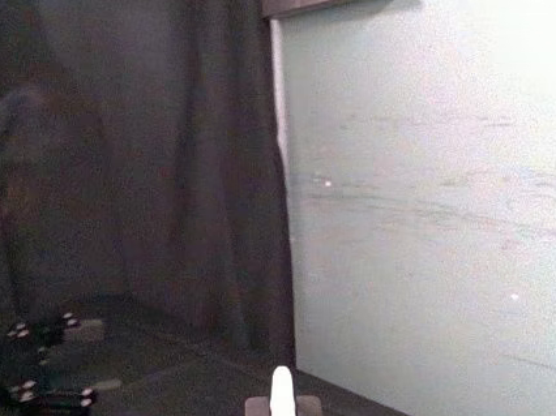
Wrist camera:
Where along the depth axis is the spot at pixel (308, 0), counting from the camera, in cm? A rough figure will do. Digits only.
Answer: 85
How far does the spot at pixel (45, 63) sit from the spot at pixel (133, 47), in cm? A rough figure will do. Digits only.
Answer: 15
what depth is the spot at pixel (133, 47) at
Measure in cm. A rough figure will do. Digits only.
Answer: 85
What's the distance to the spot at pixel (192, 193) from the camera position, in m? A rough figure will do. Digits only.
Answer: 0.94
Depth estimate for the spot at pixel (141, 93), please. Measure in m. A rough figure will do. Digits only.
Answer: 0.87
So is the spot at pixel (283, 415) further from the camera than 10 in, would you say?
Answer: no
